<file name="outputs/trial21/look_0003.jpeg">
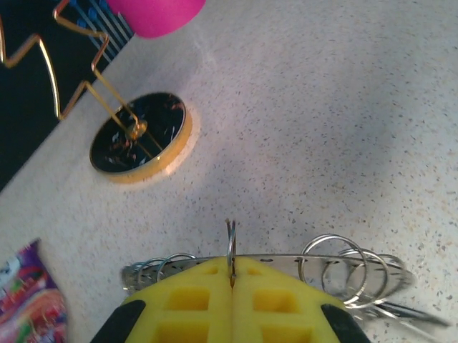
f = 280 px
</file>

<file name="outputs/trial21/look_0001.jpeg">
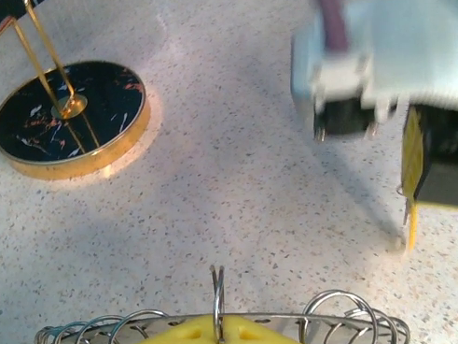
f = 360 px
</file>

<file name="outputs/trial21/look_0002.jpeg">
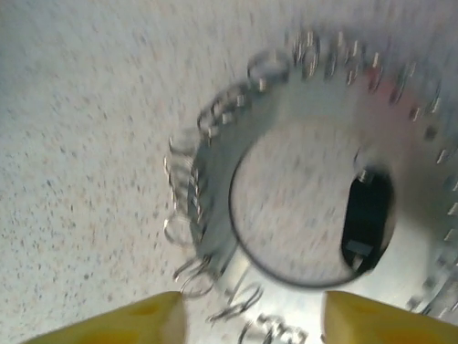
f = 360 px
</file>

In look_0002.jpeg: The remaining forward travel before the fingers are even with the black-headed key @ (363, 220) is 7.3 cm.
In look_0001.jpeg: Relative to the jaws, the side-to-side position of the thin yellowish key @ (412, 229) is 13.4 cm right.
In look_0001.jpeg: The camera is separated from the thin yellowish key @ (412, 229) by 25.2 cm.
